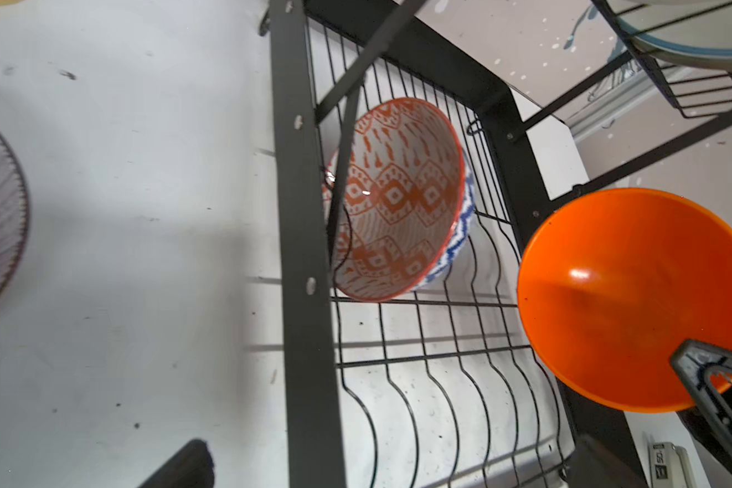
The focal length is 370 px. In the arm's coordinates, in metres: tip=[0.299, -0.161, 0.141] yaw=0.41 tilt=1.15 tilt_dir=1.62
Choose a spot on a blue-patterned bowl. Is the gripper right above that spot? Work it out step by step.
Blue-patterned bowl: pixel (400, 198)
Spot straight below the gripper: (216, 474)
Offset right in the image ≈ 0.077 m
Offset up in the image ≈ 0.163 m
Image right, in the arm's axes = (cos(yaw), sin(yaw)) = (cos(0.41), sin(0.41)) = (0.917, 0.399)
Image up, in the arm's axes = (-sin(yaw), cos(yaw)) = (-0.399, 0.917)
Move = offset right · image right + offset up · image up = 0.077 · (0.917, 0.399) + 0.163 · (-0.399, 0.917) = (0.006, 0.180) m
Target = tip + move = (0.299, -0.161) + (0.006, 0.180) = (0.305, 0.019) m
Length of the move = √(0.006² + 0.180²) = 0.180 m
Lined up (within 0.02 m)? 0.180 ≥ 0.02, so no
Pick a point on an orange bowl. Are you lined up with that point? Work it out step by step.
Orange bowl: pixel (636, 297)
Spot straight below the gripper: (216, 474)
Offset right in the image ≈ 0.179 m
Offset up in the image ≈ 0.084 m
Image right, in the arm's axes = (cos(yaw), sin(yaw)) = (cos(0.41), sin(0.41)) = (0.917, 0.399)
Image up, in the arm's axes = (-sin(yaw), cos(yaw)) = (-0.399, 0.917)
Move = offset right · image right + offset up · image up = 0.179 · (0.917, 0.399) + 0.084 · (-0.399, 0.917) = (0.131, 0.148) m
Target = tip + move = (0.299, -0.161) + (0.131, 0.148) = (0.430, -0.013) m
Length of the move = √(0.131² + 0.148²) = 0.198 m
Lined up (within 0.02 m)? 0.198 ≥ 0.02, so no
